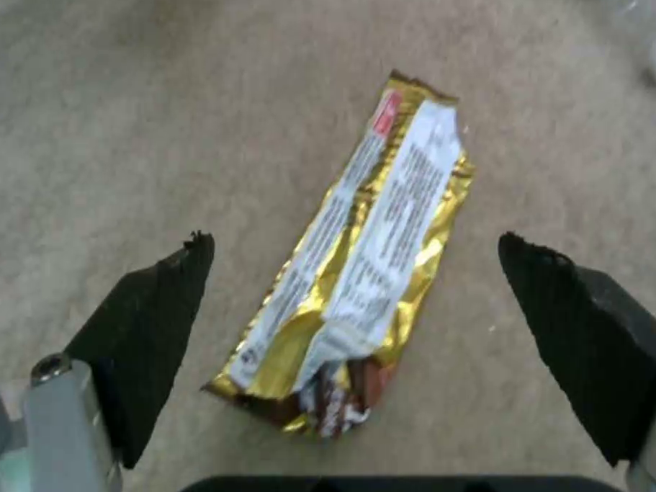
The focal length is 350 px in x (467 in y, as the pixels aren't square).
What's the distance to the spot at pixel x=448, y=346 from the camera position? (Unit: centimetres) About 18.2cm
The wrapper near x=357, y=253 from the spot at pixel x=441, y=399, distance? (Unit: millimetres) About 68mm
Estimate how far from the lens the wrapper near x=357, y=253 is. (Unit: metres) About 0.182m
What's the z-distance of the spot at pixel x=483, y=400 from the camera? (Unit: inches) About 6.8in
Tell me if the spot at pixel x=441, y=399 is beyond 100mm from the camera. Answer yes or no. Yes
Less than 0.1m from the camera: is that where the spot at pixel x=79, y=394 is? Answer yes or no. Yes
